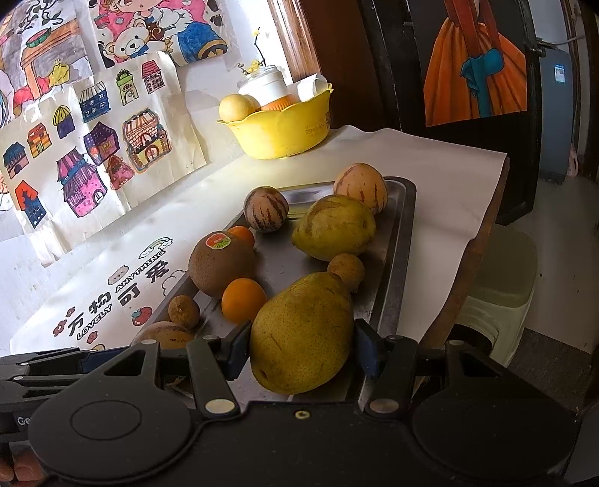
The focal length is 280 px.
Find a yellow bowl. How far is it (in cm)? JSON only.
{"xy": [271, 134], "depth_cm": 41.1}
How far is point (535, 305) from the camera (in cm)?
71.9
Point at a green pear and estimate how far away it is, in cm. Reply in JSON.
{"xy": [300, 339], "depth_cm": 11.1}
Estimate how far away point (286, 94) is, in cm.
41.5
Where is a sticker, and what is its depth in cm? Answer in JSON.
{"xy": [219, 241], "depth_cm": 22.0}
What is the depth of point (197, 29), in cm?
37.8
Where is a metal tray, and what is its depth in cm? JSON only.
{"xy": [281, 264], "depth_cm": 25.1}
